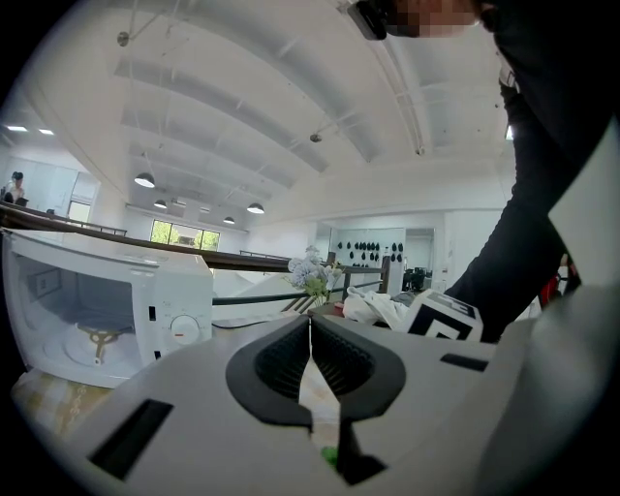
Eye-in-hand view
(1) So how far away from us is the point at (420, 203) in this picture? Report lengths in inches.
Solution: 93.5
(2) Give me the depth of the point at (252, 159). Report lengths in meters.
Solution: 3.613
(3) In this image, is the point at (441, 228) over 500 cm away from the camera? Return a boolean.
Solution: False
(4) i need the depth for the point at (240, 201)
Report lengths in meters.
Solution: 5.487
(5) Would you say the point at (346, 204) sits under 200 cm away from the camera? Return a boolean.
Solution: False
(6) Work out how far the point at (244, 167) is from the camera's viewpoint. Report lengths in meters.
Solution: 3.754
